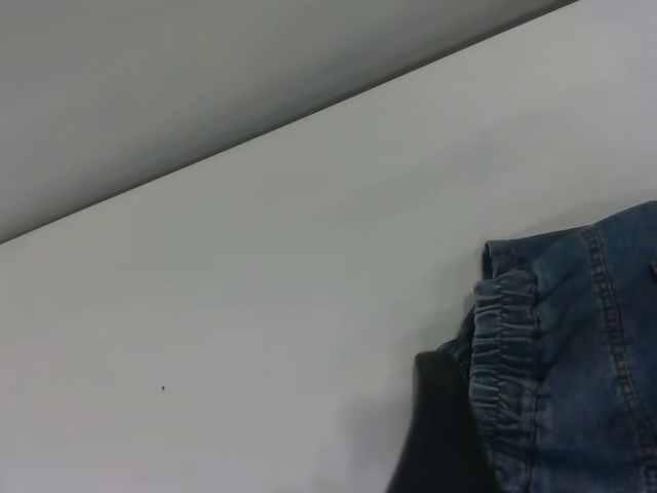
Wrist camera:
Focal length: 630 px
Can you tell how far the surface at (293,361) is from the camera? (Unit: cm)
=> 43.9
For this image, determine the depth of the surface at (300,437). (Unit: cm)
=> 41.4
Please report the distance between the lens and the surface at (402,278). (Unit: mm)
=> 450
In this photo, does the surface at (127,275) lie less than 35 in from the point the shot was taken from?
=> Yes
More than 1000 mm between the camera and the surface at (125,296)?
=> No
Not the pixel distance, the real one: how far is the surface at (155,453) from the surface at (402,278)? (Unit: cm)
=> 20.8
